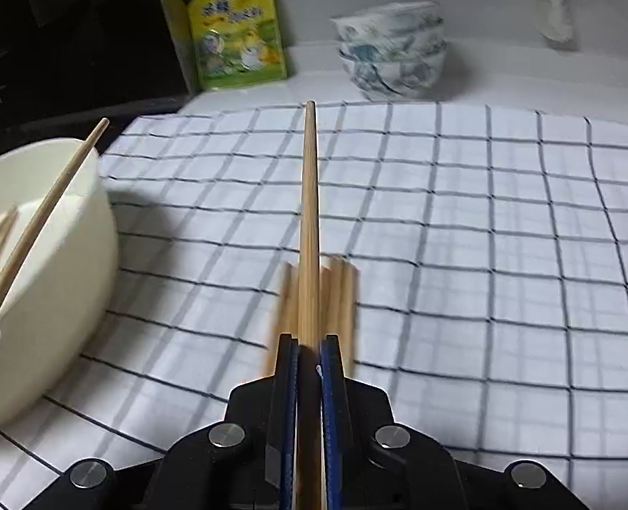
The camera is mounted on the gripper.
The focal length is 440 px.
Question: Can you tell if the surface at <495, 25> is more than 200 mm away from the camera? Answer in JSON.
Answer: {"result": true}

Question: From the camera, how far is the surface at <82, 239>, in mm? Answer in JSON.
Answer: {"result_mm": 239}

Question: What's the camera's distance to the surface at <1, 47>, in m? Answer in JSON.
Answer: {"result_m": 0.566}

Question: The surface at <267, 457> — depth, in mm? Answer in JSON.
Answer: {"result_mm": 73}

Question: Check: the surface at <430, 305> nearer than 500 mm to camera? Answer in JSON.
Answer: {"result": true}

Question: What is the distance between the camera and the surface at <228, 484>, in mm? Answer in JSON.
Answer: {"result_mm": 68}

